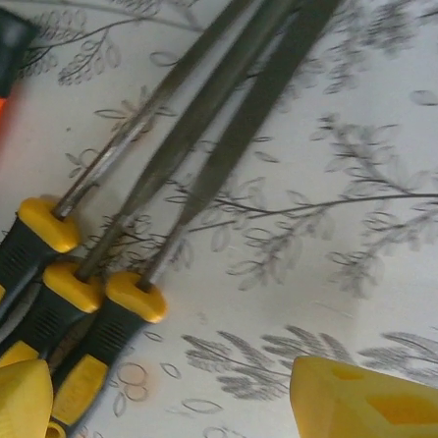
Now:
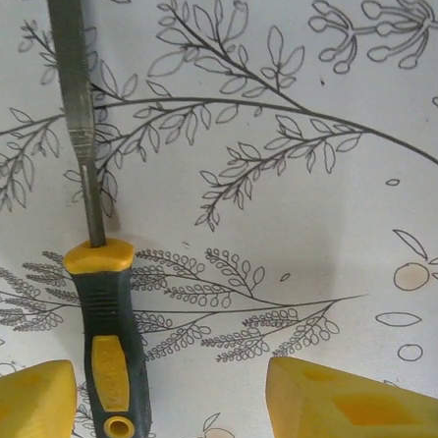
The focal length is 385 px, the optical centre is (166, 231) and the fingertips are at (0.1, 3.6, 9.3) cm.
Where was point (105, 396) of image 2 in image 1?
out of view
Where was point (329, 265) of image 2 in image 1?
out of view
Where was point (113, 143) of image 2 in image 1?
[385, 231]
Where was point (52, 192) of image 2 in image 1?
[311, 272]
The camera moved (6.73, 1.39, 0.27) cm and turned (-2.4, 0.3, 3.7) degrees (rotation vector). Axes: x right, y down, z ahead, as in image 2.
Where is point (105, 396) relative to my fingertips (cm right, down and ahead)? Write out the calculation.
Match in image 1: out of view, so can't triangulate
Estimated depth ≈ 10.3 cm
Right of the camera = (x - centre x) × depth / focal length = (105 - 166) × 10.3 / 385 = -1.6 cm
Down from the camera = (y - centre y) × depth / focal length = (396 - 231) × 10.3 / 385 = 4.4 cm
From the fingertips = (right, down, depth) - fingertips = (-1.6, 4.4, 10.3) - (0.1, 3.6, 9.3) = (-1.7, 0.8, 1.0) cm
Between the fingers? maybe
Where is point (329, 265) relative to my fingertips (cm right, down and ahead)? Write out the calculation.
Match in image 1: out of view, so can't triangulate
Estimated depth ≈ 9.8 cm
Right of the camera = (x - centre x) × depth / focal length = (329 - 166) × 9.8 / 385 = 4.1 cm
Down from the camera = (y - centre y) × depth / focal length = (265 - 231) × 9.8 / 385 = 0.9 cm
From the fingertips = (right, down, depth) - fingertips = (4.1, 0.9, 9.8) - (0.1, 3.6, 9.3) = (4.0, -2.7, 0.5) cm
Between the fingers? no
